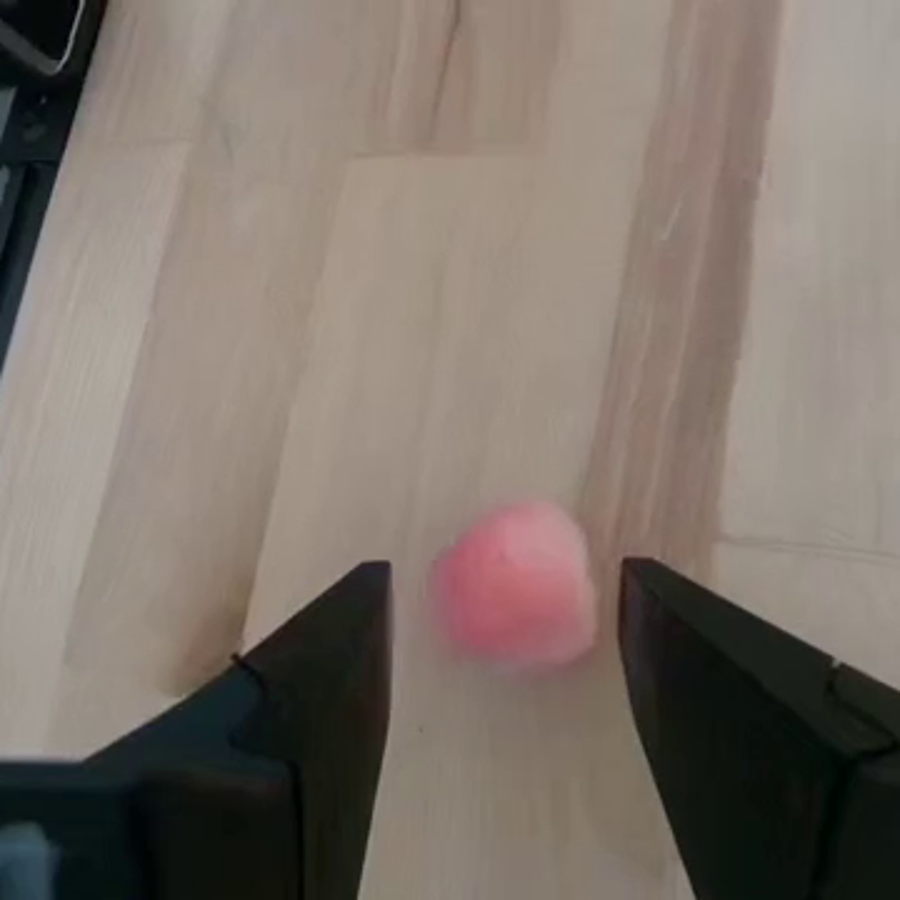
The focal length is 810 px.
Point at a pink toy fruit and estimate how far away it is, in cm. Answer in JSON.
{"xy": [516, 588], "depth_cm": 14.3}
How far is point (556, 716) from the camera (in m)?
0.153
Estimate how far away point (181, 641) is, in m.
0.183
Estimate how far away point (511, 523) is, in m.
0.147
